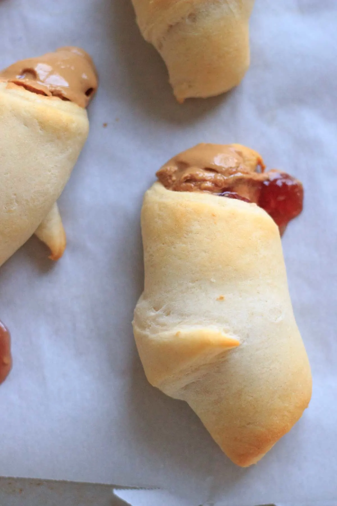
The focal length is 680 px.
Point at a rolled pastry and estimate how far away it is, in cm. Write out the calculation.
Pixel: (221, 301)
Edges: (193, 149), (249, 463)
Apparent size = √((249 − 193)² + (463 − 149)²) = 319 px
True size ≈ 10.0 cm
Distance from the camera = focal length × true size / apparent size = 680 × 10.0 / 319 = 21.3 cm
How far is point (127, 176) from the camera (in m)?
0.246
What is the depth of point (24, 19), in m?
0.244
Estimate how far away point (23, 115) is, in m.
0.218
